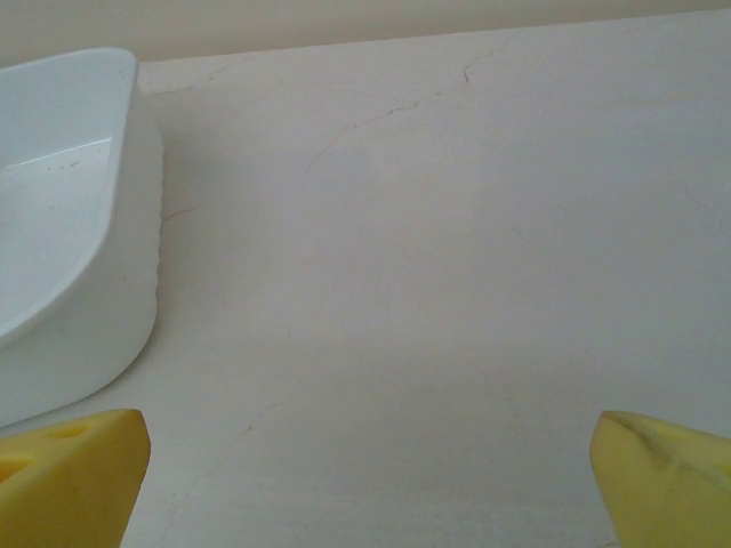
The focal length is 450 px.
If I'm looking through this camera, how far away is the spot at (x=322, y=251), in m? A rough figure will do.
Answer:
0.24
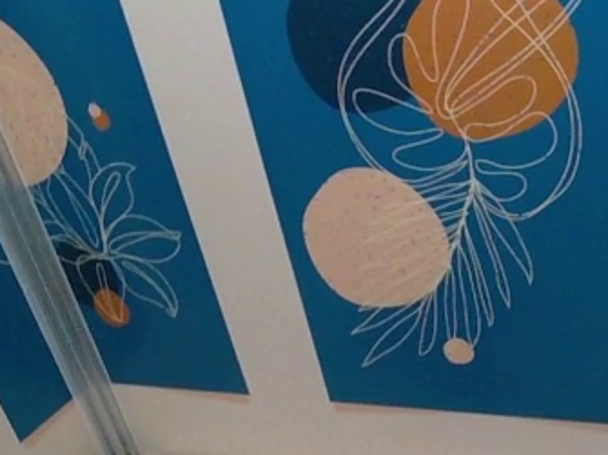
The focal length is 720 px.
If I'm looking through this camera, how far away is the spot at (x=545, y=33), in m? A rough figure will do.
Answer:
0.60
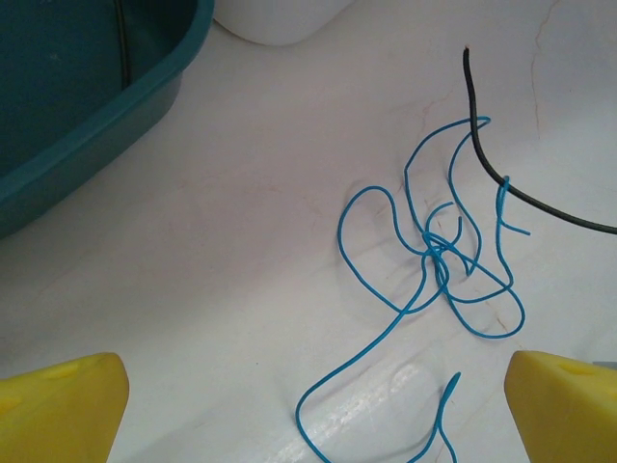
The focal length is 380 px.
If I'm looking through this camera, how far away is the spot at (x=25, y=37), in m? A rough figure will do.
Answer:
0.17
